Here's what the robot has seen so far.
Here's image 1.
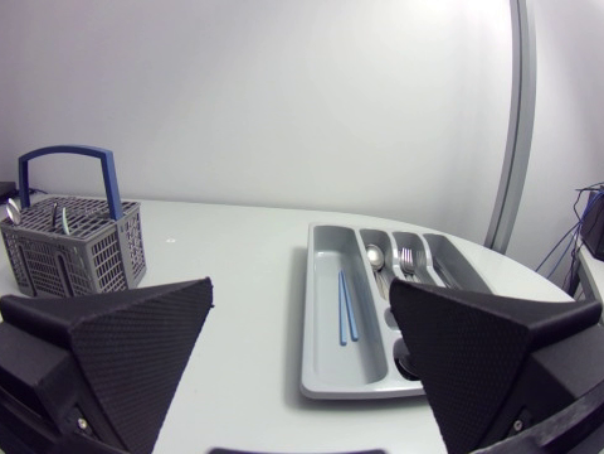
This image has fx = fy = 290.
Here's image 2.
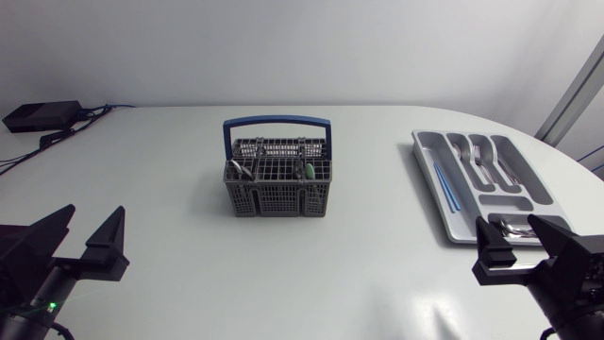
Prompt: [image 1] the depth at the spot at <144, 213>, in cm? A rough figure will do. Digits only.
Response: 67

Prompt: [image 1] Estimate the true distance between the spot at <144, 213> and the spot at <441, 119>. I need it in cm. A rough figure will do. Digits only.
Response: 88

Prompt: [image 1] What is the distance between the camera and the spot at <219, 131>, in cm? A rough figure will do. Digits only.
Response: 74

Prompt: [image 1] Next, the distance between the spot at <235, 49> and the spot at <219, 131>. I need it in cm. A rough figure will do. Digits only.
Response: 24

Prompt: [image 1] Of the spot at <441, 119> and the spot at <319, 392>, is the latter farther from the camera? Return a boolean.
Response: False

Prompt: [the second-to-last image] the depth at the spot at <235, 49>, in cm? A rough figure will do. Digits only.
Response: 65

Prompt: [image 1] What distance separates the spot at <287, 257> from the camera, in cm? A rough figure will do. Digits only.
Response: 53

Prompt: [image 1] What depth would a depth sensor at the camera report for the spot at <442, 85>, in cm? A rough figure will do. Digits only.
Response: 70

